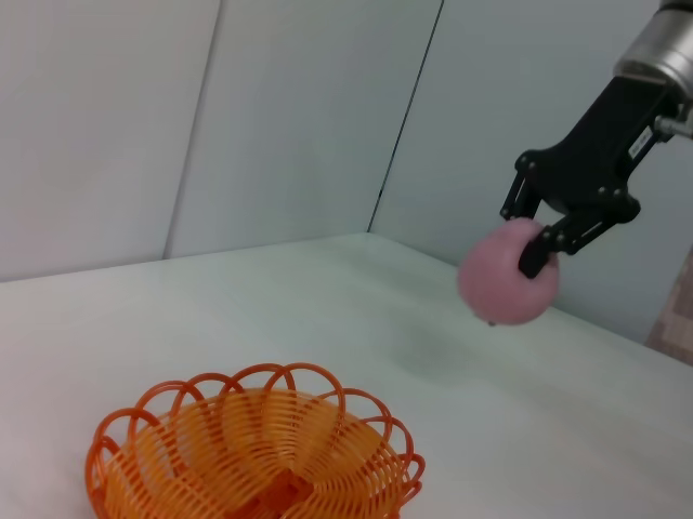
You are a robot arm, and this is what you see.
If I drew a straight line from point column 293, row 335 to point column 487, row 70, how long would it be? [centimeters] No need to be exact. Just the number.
50

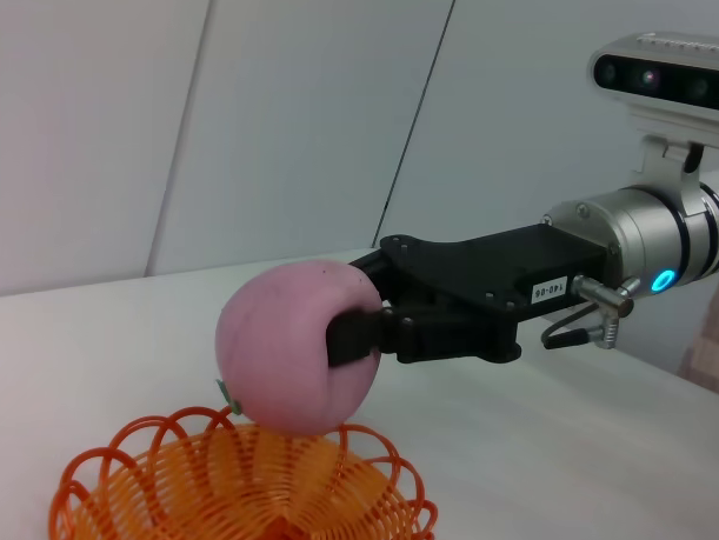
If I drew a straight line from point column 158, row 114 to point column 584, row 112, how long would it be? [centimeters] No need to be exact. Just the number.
50

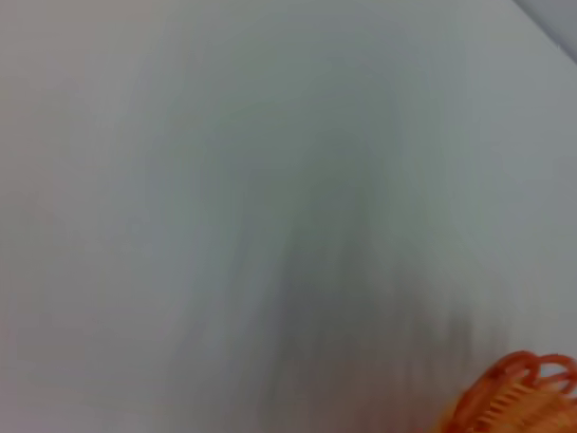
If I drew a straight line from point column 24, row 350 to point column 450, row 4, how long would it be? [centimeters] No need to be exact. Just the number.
26

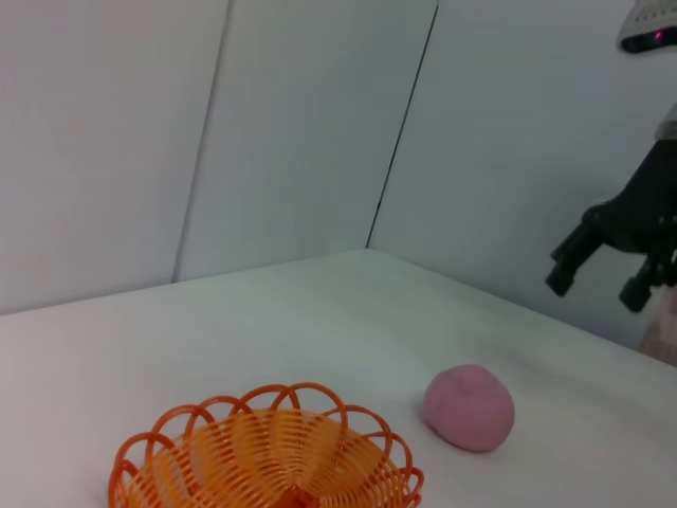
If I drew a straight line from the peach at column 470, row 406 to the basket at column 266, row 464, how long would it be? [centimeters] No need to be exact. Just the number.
16

